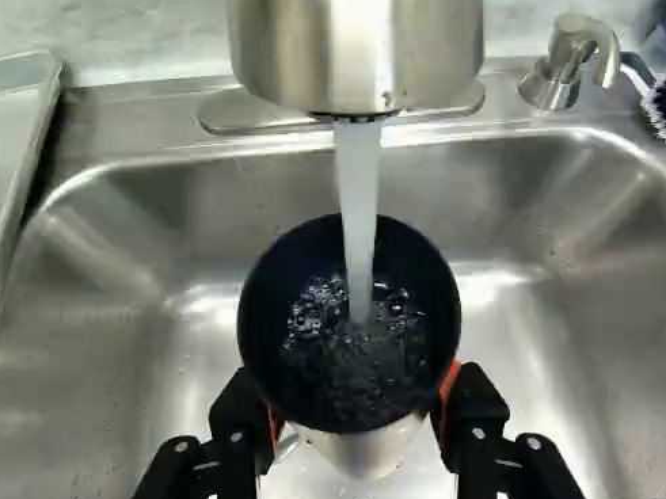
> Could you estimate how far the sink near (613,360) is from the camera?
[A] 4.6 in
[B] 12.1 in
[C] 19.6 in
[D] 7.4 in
B
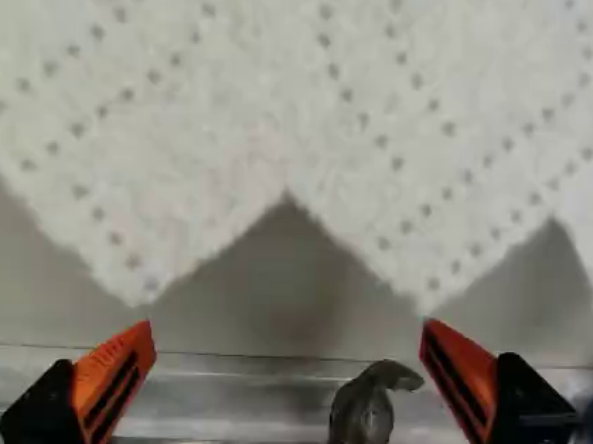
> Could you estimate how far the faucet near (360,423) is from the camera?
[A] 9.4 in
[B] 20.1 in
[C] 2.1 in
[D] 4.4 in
A
